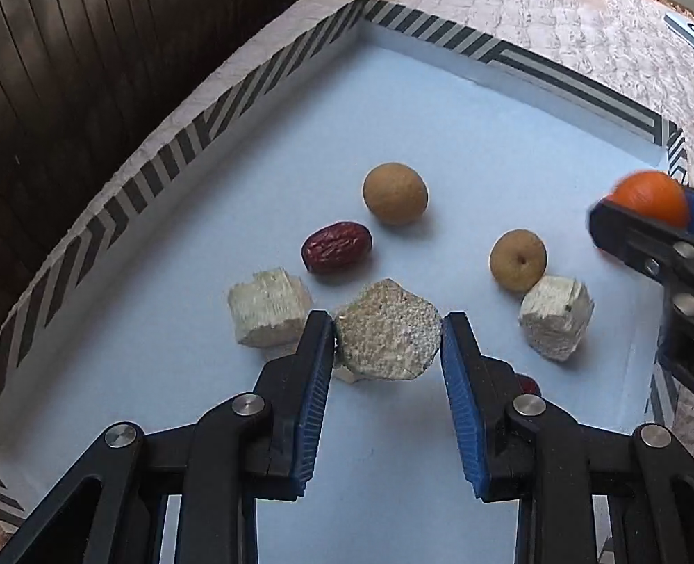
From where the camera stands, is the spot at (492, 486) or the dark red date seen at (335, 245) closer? the spot at (492, 486)
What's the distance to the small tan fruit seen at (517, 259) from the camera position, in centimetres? 15.9 centimetres
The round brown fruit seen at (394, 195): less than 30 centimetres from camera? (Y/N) Y
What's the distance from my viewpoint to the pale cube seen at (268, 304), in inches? 5.5 inches
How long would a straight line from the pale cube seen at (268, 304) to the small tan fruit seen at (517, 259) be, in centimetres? 9.6 centimetres
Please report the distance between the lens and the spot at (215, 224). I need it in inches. 7.4 inches
